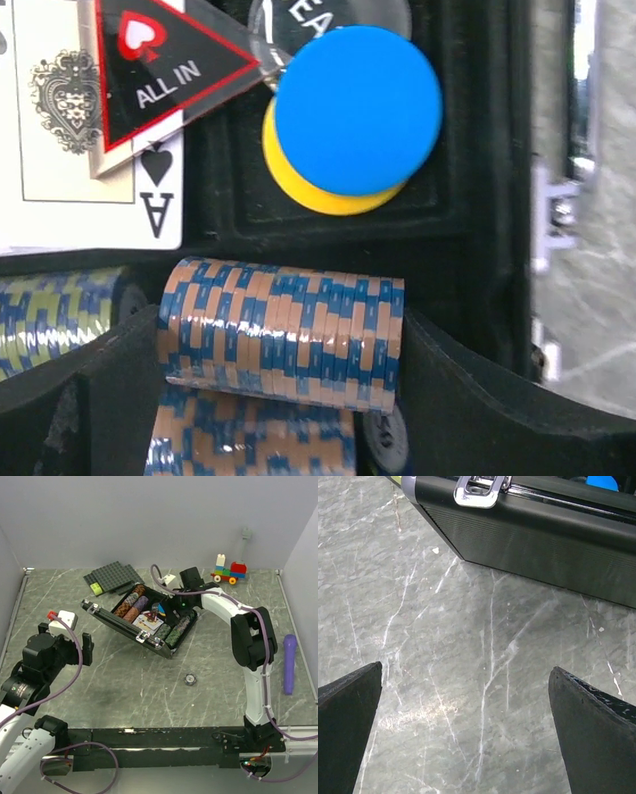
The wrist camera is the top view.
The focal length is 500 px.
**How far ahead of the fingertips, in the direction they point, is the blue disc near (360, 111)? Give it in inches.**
It's 1.8 inches.

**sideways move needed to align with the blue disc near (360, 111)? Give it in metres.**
For the blue disc near (360, 111): 0.024 metres to the right.

